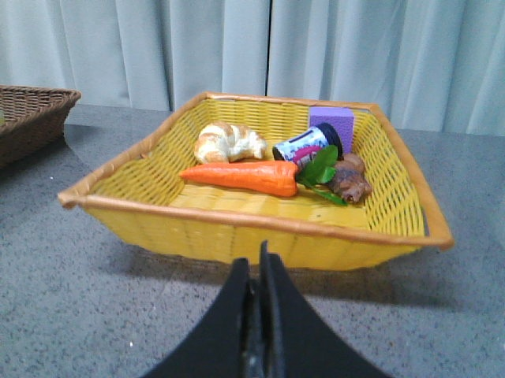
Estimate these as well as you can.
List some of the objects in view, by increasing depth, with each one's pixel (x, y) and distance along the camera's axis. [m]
- yellow basket: [139, 194], 0.382 m
- brown ginger root: [349, 182], 0.434 m
- orange carrot: [277, 178], 0.435 m
- can: [301, 150], 0.474 m
- croissant: [218, 141], 0.498 m
- brown wicker basket: [35, 117], 0.516 m
- purple block: [342, 119], 0.520 m

